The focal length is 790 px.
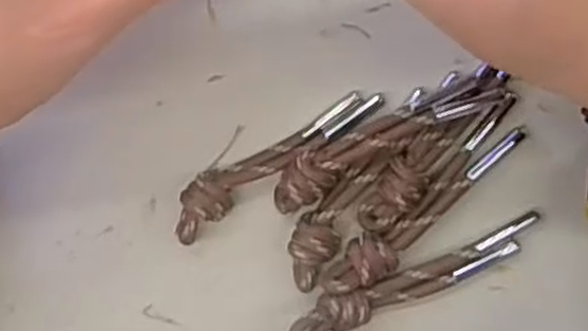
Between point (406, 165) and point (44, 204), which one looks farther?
point (44, 204)

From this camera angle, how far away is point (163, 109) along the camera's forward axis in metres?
0.292

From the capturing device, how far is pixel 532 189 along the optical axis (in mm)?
278

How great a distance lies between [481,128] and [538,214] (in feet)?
0.117

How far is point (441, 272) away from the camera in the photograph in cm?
27.5

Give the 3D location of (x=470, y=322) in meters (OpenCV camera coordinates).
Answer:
(0.062, 0.055, 0.278)

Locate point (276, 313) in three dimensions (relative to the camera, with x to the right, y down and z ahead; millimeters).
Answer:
(-7, 54, 287)

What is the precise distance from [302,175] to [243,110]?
0.038 m

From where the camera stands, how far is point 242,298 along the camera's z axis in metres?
0.290

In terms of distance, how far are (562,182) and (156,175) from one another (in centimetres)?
14.5

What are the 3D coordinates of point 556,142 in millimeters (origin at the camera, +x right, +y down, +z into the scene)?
(91, -8, 276)

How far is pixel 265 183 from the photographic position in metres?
0.287

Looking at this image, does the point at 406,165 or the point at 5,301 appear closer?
the point at 406,165

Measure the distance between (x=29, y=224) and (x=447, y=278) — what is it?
157 mm

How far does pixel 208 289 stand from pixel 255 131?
0.061 m

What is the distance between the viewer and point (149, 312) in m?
0.294

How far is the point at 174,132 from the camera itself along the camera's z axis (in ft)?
0.961

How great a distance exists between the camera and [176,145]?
0.293 m

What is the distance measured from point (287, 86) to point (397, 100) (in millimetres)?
40

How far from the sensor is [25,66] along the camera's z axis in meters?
0.211
